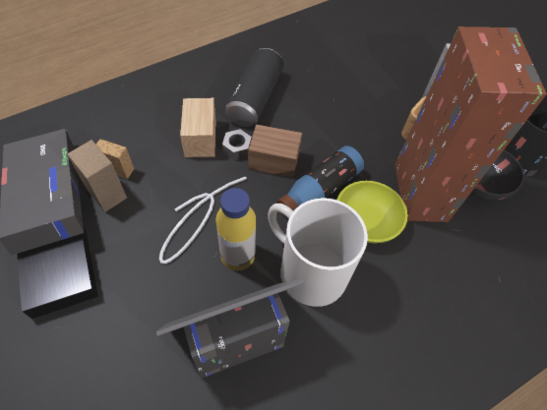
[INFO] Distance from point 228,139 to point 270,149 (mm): 76 mm
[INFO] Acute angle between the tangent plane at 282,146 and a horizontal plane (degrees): 0°
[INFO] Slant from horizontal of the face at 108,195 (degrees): 90°
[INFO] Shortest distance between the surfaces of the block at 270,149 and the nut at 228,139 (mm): 5 mm
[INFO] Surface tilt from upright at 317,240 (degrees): 2°
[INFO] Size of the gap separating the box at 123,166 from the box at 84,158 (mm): 4 mm
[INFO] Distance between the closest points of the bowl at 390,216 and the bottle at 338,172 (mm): 8 mm
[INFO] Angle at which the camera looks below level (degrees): 59°
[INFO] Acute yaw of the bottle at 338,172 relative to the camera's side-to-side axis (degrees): 42°
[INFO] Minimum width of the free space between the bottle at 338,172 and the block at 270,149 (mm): 17 mm
